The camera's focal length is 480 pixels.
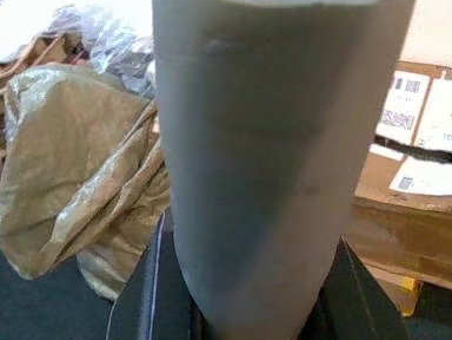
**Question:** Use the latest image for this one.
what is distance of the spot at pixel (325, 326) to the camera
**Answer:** 0.071 m

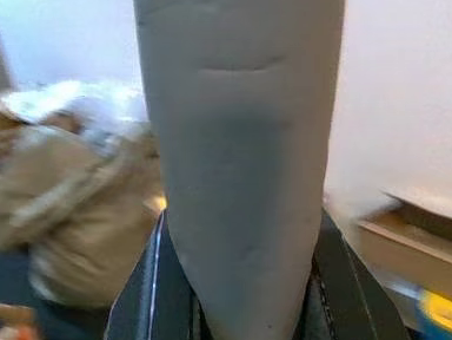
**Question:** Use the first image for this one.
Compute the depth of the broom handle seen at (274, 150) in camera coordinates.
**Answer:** 0.061 m

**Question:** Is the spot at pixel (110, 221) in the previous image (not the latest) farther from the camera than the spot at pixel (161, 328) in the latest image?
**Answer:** yes

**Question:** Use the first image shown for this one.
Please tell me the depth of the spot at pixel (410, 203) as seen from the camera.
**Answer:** 0.699 m

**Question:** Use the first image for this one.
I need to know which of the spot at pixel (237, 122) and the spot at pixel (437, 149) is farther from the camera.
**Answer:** the spot at pixel (437, 149)

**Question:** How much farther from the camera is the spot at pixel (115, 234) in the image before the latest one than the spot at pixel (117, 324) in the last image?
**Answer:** 0.771 m

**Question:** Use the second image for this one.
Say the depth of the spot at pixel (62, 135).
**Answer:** 1.323 m

